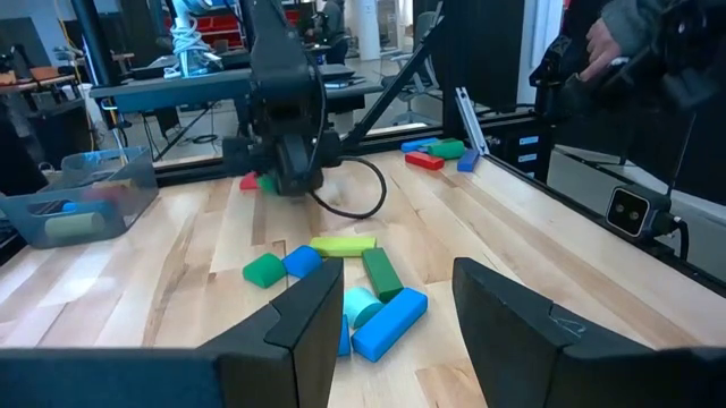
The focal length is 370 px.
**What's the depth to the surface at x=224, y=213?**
21.8 inches

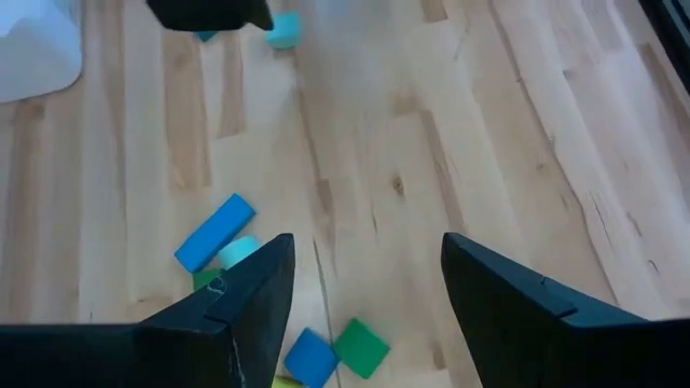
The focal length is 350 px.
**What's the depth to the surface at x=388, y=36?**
14.3 inches

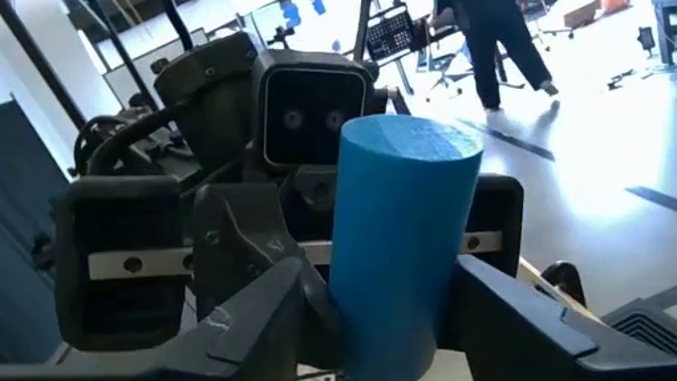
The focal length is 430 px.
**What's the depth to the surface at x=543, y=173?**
102.6 inches

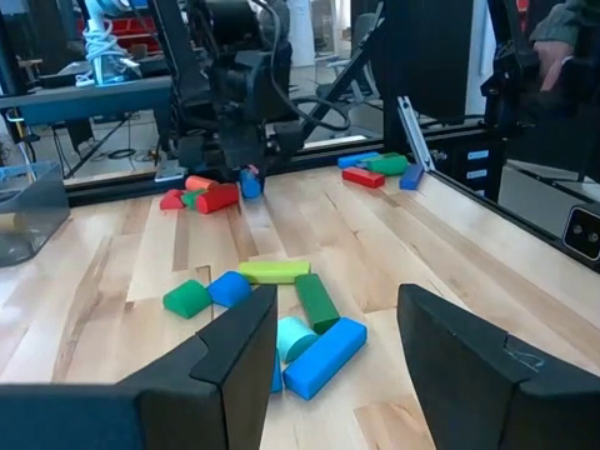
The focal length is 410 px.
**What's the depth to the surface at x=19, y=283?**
18.4 inches

